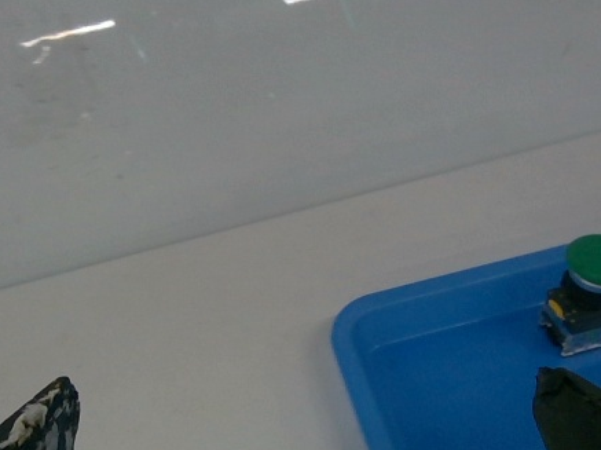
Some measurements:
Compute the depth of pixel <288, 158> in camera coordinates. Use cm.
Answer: 50.2 centimetres.
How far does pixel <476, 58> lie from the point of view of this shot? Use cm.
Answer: 50.8 centimetres.
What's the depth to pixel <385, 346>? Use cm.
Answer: 37.3 centimetres.
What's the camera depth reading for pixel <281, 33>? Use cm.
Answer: 45.9 centimetres.
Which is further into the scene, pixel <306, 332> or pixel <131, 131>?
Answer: Pixel <131, 131>.
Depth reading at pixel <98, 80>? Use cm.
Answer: 44.0 centimetres.
